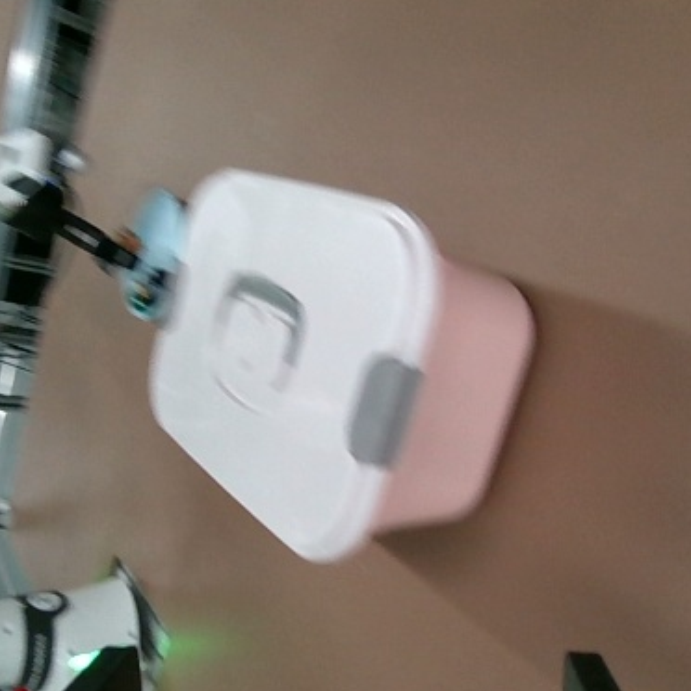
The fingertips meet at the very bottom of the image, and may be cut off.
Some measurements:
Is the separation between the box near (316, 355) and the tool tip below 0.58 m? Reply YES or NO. YES
